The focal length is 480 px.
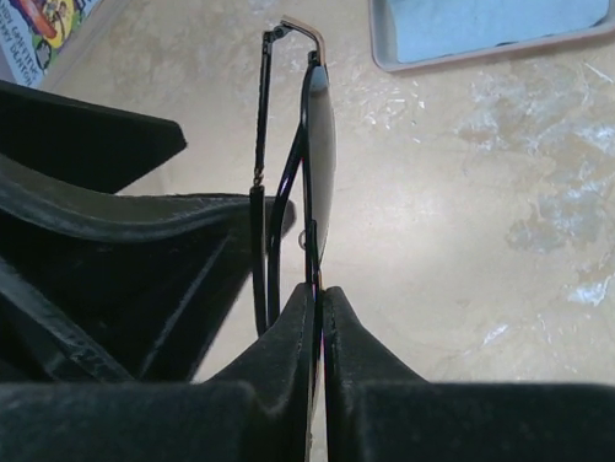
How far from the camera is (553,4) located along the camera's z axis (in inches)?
11.57

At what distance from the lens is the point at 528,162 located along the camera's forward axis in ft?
1.040

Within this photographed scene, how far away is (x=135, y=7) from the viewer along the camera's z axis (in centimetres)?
49.1

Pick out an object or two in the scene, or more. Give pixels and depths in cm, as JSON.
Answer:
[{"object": "colourful booklet", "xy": [47, 3], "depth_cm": 53.0}]

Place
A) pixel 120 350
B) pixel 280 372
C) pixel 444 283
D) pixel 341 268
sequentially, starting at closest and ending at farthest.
pixel 280 372, pixel 120 350, pixel 444 283, pixel 341 268

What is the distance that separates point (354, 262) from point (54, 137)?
268 mm

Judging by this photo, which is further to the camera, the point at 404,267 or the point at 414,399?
the point at 404,267

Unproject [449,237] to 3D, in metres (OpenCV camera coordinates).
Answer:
(0.106, 0.005, 0.352)

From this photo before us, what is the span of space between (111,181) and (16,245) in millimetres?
108

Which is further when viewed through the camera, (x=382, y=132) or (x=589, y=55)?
(x=382, y=132)

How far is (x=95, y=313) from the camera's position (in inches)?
4.69

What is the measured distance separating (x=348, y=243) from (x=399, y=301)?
0.207 feet

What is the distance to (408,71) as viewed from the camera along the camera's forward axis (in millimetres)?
354

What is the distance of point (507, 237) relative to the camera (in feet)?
1.084

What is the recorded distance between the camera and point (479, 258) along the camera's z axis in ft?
1.125

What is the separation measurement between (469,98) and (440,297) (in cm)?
14.7

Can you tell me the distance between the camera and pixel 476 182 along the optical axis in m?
0.337

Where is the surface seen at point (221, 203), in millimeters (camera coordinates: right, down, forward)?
(-24, -8, 138)
